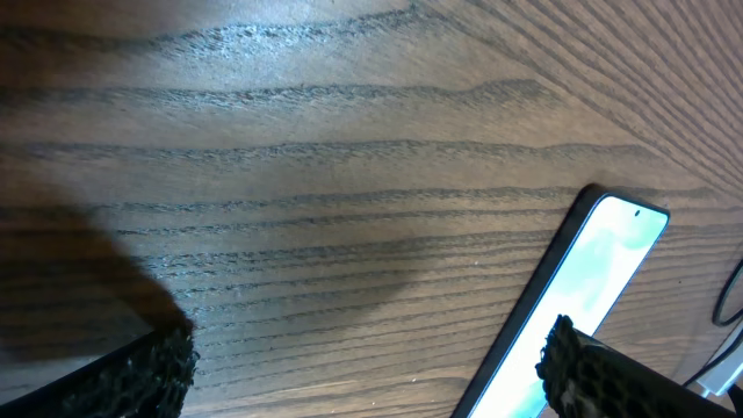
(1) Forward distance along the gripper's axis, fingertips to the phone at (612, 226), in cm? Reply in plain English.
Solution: Counting only the direction the gripper points, the phone at (612, 226) is ahead of the jaw tips by 7.3 centimeters.
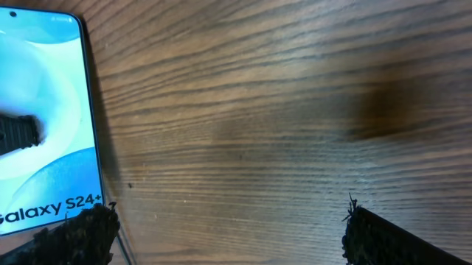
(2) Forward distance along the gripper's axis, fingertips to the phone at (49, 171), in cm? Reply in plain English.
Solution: Counting only the direction the gripper points, the phone at (49, 171) is ahead of the jaw tips by 7.8 centimeters.
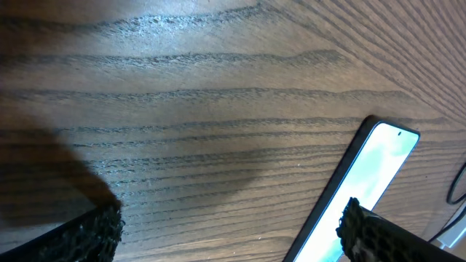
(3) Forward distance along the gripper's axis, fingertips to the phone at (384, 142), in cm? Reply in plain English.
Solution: Counting only the direction the gripper points, the phone at (384, 142) is ahead of the jaw tips by 7.4 centimeters.
